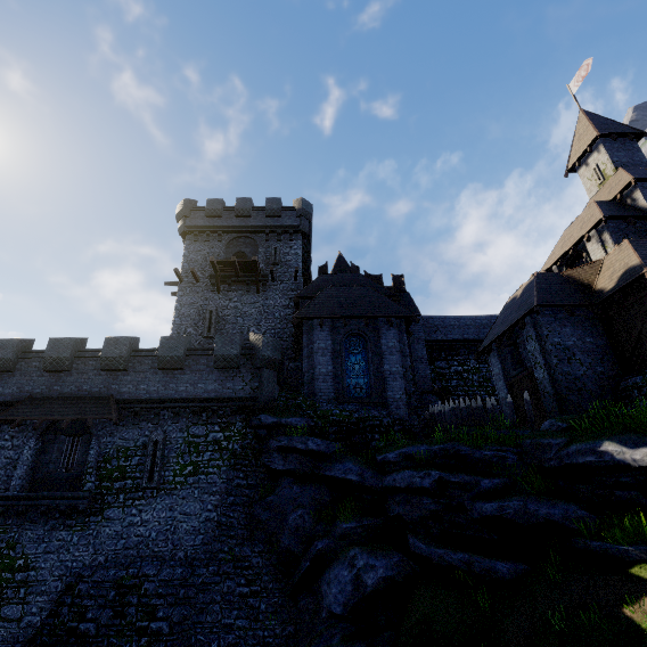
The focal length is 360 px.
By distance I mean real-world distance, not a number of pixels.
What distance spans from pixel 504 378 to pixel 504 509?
457 inches

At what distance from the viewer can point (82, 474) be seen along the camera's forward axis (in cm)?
1775

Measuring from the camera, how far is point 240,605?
15.2 m

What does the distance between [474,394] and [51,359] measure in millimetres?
31403

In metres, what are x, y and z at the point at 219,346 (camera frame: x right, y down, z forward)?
(-5.66, 1.26, 19.54)

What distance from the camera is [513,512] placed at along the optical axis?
38.5 ft

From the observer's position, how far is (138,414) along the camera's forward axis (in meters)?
18.6

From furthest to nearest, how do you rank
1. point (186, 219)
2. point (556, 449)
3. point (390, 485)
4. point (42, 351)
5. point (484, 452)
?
1. point (186, 219)
2. point (42, 351)
3. point (390, 485)
4. point (484, 452)
5. point (556, 449)

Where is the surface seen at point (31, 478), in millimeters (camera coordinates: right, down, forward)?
(-14419, 7664, 17540)

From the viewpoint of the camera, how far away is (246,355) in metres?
20.0

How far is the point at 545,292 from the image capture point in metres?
19.6

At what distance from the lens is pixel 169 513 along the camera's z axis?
55.5 ft

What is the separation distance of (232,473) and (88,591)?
24.1ft

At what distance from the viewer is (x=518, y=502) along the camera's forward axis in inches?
464

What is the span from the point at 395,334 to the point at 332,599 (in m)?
12.8

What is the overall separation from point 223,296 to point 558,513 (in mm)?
23839

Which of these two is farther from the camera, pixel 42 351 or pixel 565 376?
pixel 42 351

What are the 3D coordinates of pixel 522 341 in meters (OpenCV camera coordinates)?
(10.87, 0.96, 20.41)

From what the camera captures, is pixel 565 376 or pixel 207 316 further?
pixel 207 316

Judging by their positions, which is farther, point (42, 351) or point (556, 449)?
point (42, 351)

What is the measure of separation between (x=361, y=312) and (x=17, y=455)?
62.9 ft

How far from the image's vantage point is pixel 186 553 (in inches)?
642

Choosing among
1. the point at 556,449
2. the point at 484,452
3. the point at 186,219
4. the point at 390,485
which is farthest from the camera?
the point at 186,219
